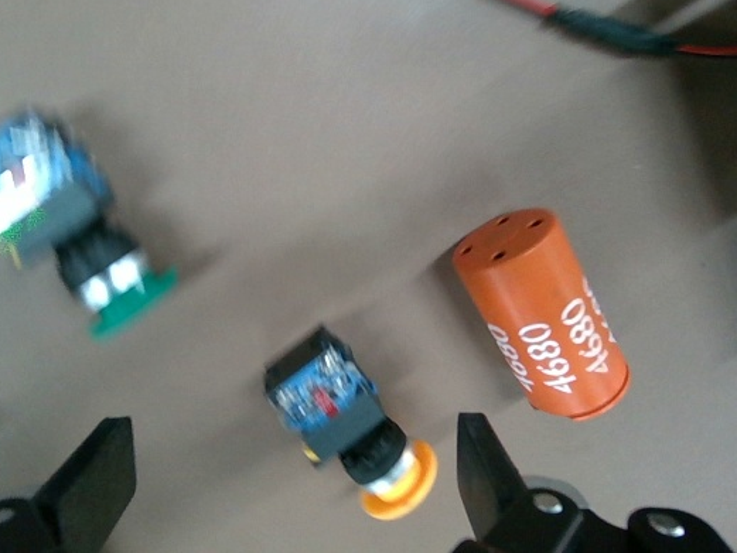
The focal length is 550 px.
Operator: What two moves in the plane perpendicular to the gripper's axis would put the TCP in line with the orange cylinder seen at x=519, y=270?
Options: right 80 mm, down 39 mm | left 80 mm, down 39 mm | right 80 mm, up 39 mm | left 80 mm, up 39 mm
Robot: right 80 mm, up 39 mm
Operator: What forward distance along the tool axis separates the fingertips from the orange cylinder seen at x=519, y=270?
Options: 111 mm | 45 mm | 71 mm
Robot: 45 mm
